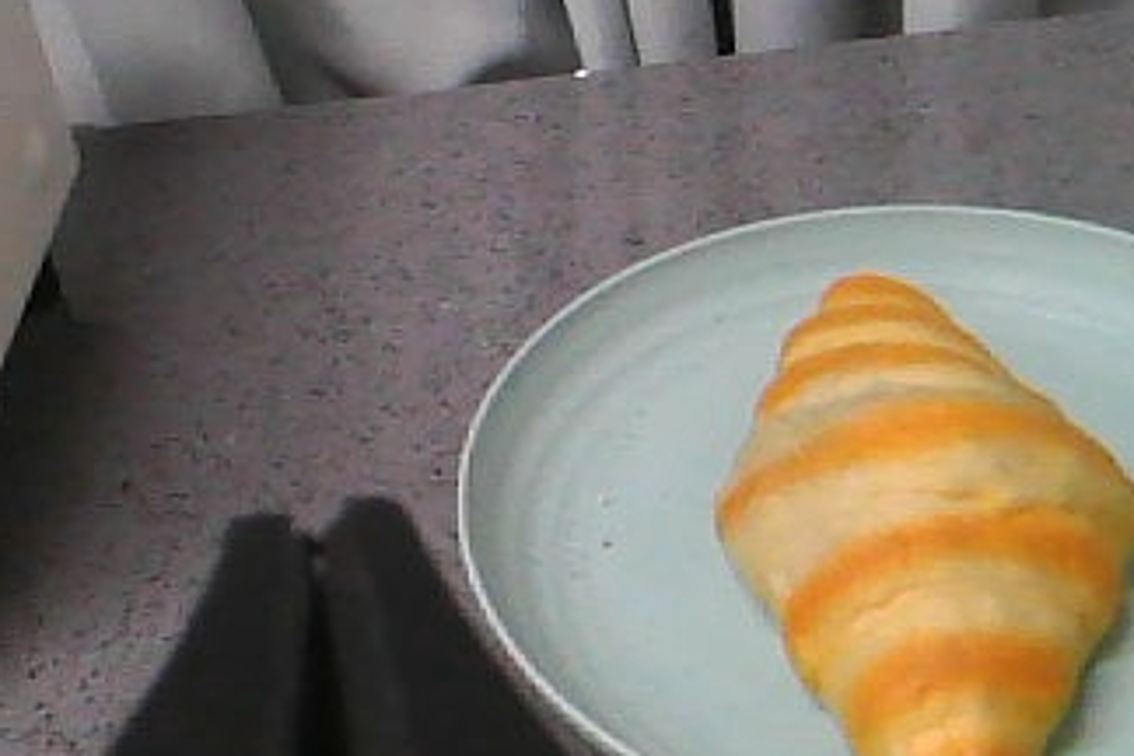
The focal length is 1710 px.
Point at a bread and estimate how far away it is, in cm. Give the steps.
Position in the image: (936, 537)
Edges: (756, 420), (1072, 696)
Apparent span = sqrt((1072 - 756)**2 + (696 - 420)**2) = 420 px
Actual span ~ 8.1 cm
Depth = focal length * actual span / apparent span = 1710 * 8.1 / 420 = 33.0 cm
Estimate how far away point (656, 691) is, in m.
0.356
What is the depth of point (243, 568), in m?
0.102
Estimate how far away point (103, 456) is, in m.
0.472
